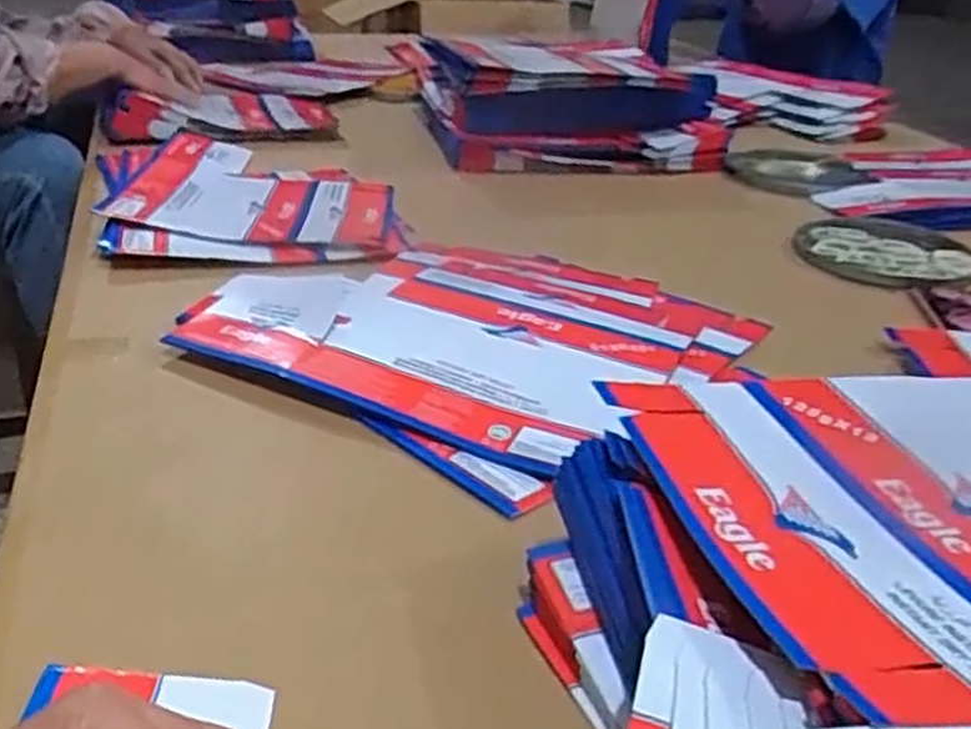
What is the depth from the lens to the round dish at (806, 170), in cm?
119.1
